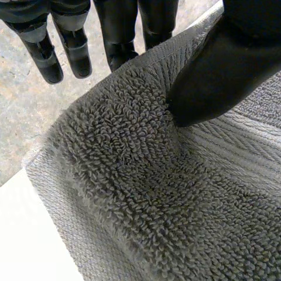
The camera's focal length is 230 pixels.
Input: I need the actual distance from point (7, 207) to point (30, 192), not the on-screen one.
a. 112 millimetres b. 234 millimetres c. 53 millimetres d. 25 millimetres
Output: c
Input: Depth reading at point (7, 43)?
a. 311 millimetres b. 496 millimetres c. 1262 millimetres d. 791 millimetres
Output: b
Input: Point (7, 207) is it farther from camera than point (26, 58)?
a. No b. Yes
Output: a
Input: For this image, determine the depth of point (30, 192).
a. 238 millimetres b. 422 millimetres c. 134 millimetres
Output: b
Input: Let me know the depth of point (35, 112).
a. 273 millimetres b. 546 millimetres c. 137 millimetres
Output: b
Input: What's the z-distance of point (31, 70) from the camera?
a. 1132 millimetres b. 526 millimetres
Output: b
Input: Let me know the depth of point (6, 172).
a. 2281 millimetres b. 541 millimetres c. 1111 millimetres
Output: b
